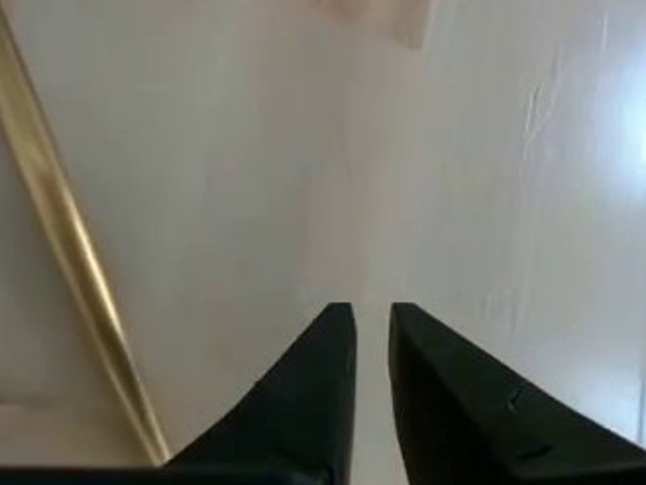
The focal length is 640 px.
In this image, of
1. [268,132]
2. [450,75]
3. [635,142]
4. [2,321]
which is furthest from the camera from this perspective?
[635,142]

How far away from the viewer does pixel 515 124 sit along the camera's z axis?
16.4 cm

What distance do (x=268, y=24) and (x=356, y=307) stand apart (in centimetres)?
6.4

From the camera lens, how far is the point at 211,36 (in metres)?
0.13

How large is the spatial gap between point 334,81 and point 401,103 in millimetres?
18

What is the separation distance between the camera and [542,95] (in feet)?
0.55

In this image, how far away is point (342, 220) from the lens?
14.2cm

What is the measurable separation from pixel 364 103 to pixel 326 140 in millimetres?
13

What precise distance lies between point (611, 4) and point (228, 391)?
152 millimetres

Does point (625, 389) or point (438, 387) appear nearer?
point (438, 387)

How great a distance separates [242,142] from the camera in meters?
0.13

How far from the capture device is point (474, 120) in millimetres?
159

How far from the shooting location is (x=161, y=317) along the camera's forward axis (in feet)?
0.41

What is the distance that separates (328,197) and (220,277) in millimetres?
30

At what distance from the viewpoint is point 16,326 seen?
0.11m

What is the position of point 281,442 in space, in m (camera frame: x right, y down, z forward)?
(-0.004, 0.019, 0.063)

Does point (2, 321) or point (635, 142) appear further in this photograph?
point (635, 142)

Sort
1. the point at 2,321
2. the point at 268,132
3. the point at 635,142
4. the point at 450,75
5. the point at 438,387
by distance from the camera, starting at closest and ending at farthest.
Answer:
1. the point at 438,387
2. the point at 2,321
3. the point at 268,132
4. the point at 450,75
5. the point at 635,142

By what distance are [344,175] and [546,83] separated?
0.07 metres

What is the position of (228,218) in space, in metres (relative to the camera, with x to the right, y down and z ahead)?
(-0.019, -0.005, 0.131)

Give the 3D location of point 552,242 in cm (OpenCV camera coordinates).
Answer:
(6.0, 0.0, 16.7)

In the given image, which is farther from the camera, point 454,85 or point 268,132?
point 454,85

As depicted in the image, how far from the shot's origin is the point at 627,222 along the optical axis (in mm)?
180
